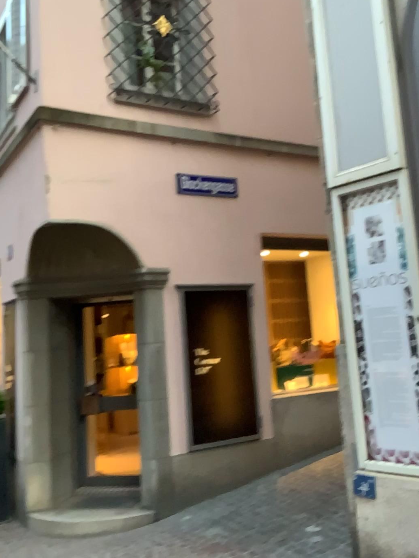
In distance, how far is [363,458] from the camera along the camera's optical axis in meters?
3.68

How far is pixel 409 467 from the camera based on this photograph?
11.3 ft

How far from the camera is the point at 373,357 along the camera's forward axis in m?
3.66

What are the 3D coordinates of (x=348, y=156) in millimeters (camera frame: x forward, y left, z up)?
(3756, -811, 712)

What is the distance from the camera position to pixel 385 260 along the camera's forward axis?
359 cm

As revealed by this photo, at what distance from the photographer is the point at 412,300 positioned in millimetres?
3434

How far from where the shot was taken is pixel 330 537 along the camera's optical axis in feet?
15.7

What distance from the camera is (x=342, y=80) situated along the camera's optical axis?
3773 millimetres

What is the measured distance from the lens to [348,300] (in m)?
3.77

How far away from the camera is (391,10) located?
3570 millimetres
